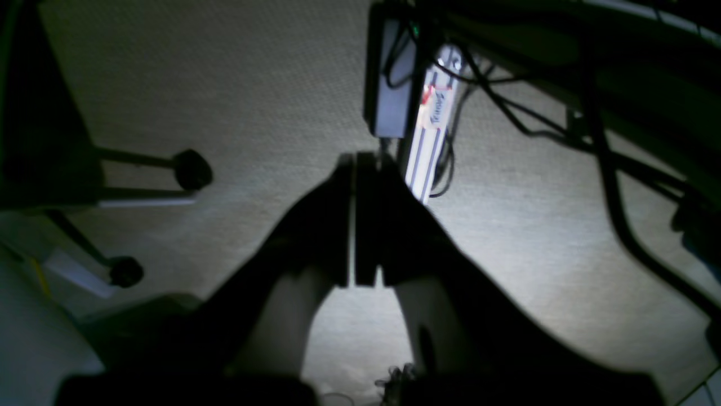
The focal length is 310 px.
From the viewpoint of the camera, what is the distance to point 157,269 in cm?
94.7

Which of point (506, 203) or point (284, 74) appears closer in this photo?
point (284, 74)

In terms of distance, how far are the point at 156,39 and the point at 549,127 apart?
2.849ft

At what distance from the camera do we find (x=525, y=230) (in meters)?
0.879

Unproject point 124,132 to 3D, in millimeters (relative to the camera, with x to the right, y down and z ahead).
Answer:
(-565, -172, 709)

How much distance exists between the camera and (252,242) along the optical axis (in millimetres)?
908

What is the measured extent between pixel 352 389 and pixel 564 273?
98.7 centimetres

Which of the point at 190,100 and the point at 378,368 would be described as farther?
the point at 378,368

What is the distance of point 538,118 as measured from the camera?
2.260 feet

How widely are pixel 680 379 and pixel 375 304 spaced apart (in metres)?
1.710

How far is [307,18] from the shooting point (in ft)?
1.982

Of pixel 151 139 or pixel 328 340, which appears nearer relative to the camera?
pixel 151 139

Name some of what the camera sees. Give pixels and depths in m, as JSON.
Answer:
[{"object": "power strip", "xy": [434, 129], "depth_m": 0.641}]

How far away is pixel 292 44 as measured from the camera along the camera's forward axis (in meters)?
0.627

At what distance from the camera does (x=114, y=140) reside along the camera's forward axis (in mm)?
716

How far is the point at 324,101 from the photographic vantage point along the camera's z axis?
69.0 centimetres

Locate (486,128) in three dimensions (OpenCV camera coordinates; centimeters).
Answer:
(27.4, -17.7, 69.5)

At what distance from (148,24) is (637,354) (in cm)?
206.7
